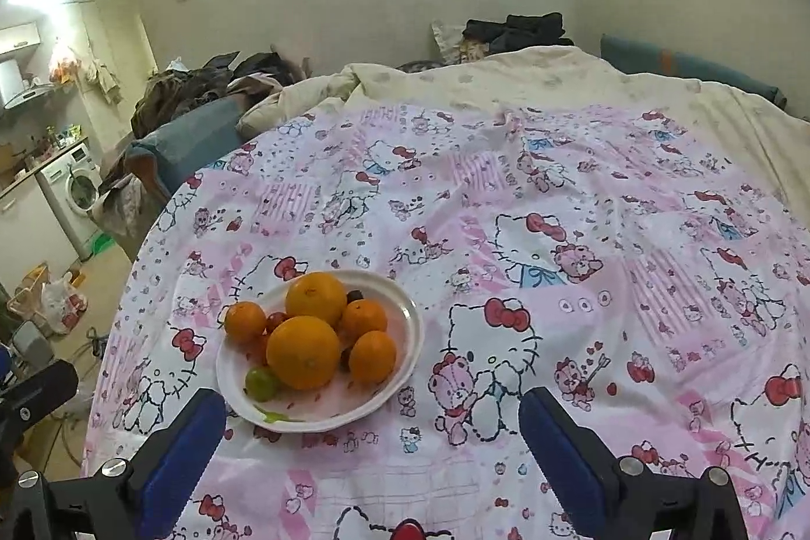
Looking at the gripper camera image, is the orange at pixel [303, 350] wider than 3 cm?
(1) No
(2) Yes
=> (2)
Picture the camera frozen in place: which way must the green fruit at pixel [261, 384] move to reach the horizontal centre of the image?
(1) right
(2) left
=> (1)
